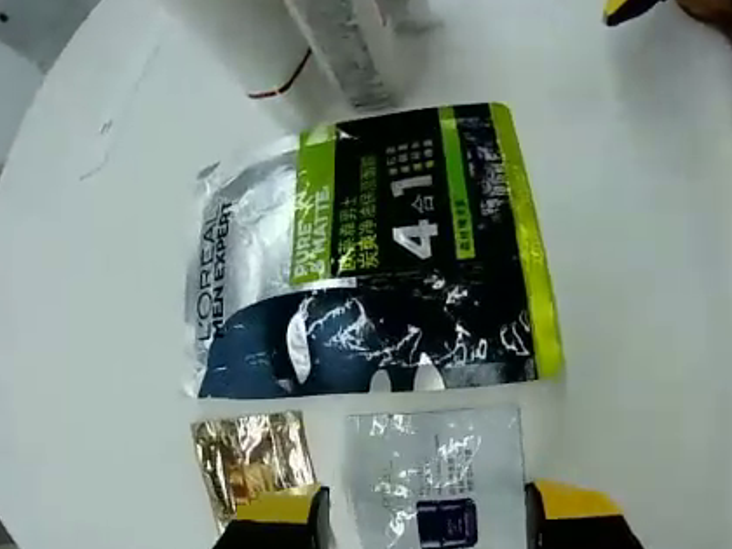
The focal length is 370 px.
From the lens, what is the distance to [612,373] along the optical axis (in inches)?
4.04

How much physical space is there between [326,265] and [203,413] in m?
0.09

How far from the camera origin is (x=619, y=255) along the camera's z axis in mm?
112

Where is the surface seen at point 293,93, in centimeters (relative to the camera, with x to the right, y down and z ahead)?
(-3.1, -7.4, 13.6)

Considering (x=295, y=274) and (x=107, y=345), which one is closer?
(x=295, y=274)

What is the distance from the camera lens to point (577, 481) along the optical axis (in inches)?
3.81

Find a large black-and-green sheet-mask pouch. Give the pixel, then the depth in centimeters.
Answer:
[375, 258], 13.1 centimeters

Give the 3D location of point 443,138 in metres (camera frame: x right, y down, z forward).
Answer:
(0.029, -0.055, 0.139)

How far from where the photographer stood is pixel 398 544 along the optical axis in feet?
0.36

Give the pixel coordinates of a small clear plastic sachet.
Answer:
(433,481)

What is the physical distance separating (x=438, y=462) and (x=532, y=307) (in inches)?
2.46

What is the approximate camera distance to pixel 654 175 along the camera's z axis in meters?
0.11

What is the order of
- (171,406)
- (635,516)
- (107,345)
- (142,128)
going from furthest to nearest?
(142,128) → (107,345) → (171,406) → (635,516)

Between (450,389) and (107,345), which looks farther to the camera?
(107,345)

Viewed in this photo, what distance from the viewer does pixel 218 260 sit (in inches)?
6.15

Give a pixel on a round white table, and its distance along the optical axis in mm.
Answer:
(684, 314), 98 mm

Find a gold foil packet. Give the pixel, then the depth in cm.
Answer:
(250, 455), 13.5 cm

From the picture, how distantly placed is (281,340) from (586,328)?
11.1cm

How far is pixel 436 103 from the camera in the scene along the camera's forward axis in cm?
14.9

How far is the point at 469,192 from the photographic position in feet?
0.42

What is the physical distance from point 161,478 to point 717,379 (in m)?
0.26
